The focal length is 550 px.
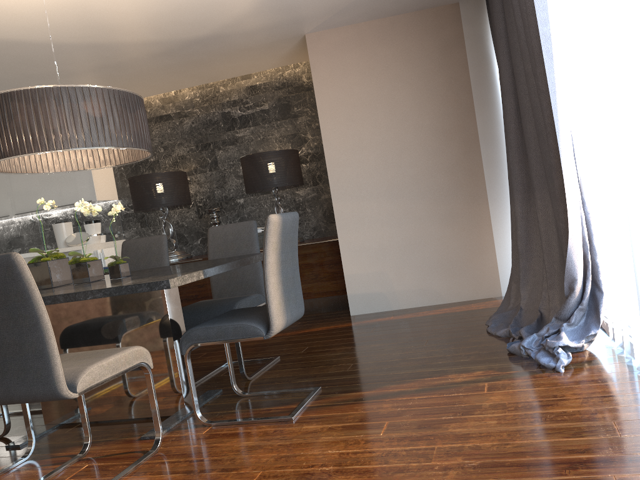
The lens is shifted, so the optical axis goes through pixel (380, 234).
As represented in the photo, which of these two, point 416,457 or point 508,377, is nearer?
point 416,457

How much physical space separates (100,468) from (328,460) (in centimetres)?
105

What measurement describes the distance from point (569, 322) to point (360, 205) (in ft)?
7.77

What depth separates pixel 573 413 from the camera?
2169mm

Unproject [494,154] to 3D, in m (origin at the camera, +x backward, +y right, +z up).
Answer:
(-4.64, 0.96, 0.67)

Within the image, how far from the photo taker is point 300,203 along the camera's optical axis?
5945mm

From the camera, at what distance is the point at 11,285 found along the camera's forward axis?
76.5 inches

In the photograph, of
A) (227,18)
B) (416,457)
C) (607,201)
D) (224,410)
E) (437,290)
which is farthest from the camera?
(437,290)

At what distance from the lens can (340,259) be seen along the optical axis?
516 cm

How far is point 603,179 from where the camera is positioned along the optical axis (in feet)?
8.75

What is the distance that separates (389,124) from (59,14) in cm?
251

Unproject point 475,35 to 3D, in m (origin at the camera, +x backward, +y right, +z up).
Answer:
(-4.59, 0.80, 1.66)

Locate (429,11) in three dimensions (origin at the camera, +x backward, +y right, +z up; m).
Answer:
(-4.63, 0.41, 1.88)

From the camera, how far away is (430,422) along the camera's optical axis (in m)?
2.30

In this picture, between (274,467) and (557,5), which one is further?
(557,5)

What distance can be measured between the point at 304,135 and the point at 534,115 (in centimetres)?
322

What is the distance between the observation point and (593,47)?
2.39 meters

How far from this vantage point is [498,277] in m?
4.71

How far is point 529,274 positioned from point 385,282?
60.5 inches

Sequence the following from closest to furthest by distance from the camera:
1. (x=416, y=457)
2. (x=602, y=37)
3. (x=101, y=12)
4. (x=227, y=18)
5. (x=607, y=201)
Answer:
(x=416, y=457) → (x=602, y=37) → (x=607, y=201) → (x=101, y=12) → (x=227, y=18)

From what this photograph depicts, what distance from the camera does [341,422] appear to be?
8.02 ft

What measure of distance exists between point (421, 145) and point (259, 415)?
277cm

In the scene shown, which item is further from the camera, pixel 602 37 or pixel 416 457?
pixel 602 37
